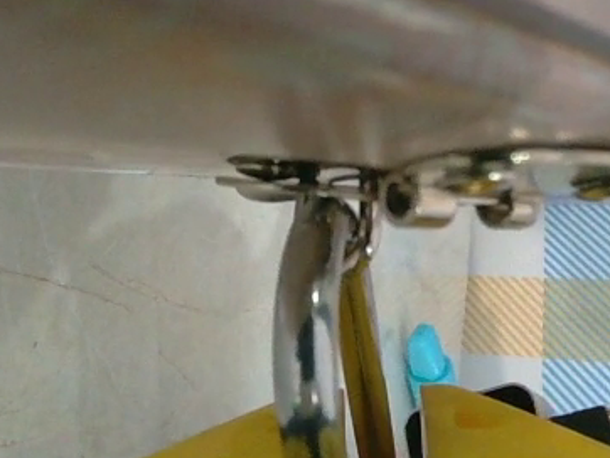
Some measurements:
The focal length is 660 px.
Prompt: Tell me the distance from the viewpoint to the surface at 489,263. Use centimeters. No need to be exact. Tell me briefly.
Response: Roughly 74 cm.

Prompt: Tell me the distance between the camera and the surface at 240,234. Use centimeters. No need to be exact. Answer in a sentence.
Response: It's 25 cm away.

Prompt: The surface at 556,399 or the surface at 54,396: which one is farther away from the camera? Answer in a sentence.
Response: The surface at 556,399 is the more distant one.

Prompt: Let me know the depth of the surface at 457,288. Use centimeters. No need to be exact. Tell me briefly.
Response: Roughly 63 cm from the viewpoint.

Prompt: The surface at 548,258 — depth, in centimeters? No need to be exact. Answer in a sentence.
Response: The depth is 72 cm.

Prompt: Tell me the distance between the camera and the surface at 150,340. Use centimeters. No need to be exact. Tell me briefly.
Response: Roughly 20 cm.

